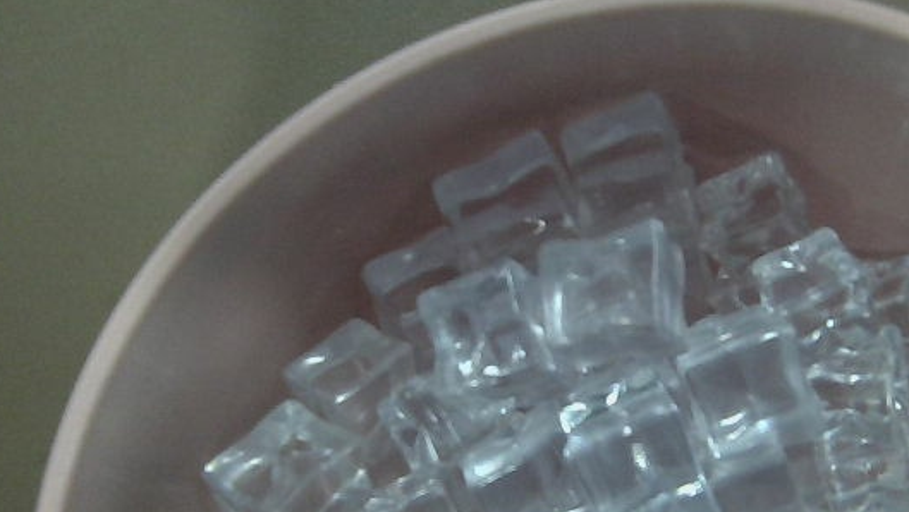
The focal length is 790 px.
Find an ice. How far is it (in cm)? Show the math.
Position in the image: (504, 203)
Edges: (455, 234), (567, 178)
Apparent size = sqrt((567 - 455)**2 + (234 - 178)**2) = 125 px
Physical size ~ 2.4 cm
Distance from the camera = focal length * physical size / apparent size = 790 * 2.4 / 125 = 15.2 cm
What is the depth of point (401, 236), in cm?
16.4
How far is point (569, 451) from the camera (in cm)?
15.3
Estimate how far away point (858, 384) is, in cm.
16.2
